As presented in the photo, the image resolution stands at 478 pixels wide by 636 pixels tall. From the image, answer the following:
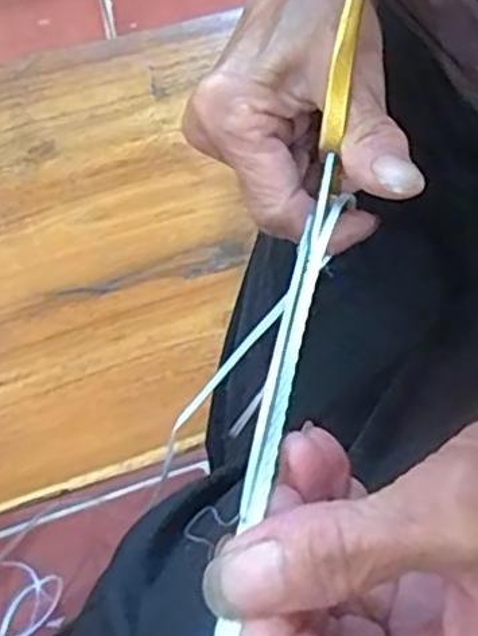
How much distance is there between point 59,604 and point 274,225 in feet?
2.198

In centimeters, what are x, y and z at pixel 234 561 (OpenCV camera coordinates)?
(0.0, 5.1, 18.5)

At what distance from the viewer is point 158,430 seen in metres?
0.417

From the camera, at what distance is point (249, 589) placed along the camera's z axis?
0.182m

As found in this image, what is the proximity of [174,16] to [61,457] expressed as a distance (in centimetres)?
81.0

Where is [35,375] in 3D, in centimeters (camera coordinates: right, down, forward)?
(-10.3, 2.6, 43.3)

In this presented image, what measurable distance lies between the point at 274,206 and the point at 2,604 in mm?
650

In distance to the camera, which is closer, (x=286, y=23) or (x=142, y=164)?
(x=286, y=23)

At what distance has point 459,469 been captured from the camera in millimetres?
168

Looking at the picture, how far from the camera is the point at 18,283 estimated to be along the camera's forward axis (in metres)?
0.452

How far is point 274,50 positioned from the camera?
9.34 inches

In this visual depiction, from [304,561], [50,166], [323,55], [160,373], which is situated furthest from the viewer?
[50,166]

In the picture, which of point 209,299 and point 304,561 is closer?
point 304,561

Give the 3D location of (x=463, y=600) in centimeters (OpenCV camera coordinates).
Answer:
(4.9, 5.9, 17.7)

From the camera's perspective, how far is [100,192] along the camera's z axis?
46.3 centimetres

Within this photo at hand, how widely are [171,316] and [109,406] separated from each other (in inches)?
2.14

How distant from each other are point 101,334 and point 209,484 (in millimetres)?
143

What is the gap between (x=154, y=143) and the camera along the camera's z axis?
0.468m

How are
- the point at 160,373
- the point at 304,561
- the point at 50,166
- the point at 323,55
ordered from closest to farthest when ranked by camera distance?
the point at 304,561 < the point at 323,55 < the point at 160,373 < the point at 50,166

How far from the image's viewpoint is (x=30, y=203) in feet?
1.531

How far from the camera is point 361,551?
171 mm

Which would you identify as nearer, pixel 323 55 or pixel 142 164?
pixel 323 55

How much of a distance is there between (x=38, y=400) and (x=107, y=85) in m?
0.193
